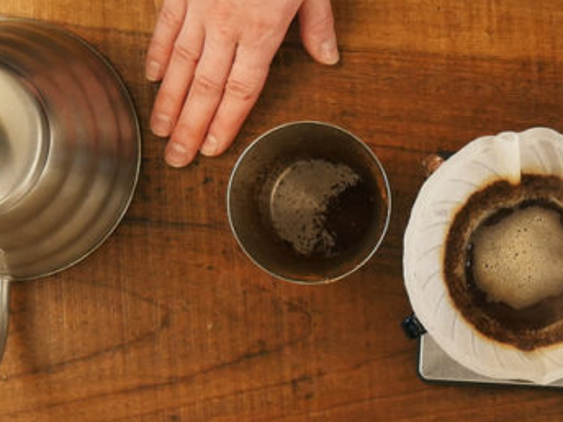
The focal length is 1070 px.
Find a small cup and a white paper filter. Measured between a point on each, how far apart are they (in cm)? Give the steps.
Small cup: at (308, 202), depth ≈ 56.1 cm
White paper filter: at (511, 167), depth ≈ 54.4 cm
Offset in the image plane ≈ 10.6 cm
Depth offset = 56.1 − 54.4 = 1.7 cm
Straight-line distance = √(offset in the image plane² + depth offset²) = √(10.6² + 1.7²) = 10.7 cm
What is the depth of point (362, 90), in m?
0.579
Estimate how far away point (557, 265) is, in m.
0.556
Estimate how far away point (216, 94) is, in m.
0.570
